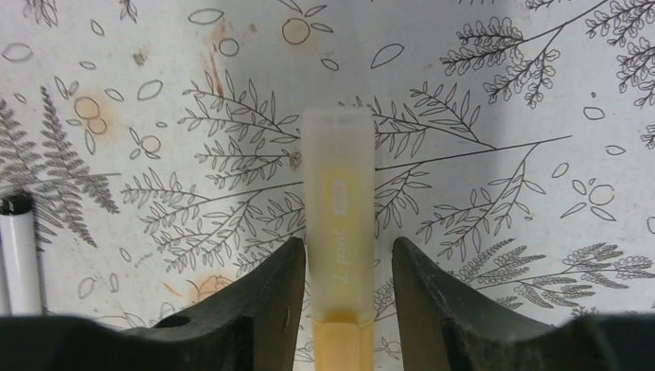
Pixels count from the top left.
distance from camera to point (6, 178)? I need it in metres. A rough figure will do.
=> 0.16 m, roughly.
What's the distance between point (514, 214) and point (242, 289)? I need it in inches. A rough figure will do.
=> approx 4 in
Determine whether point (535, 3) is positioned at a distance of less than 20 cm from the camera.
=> yes
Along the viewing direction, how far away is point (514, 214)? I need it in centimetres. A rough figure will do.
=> About 14 cm from the camera.
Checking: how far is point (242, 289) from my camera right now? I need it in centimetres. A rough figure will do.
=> It's 10 cm away.
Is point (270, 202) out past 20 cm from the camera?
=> no
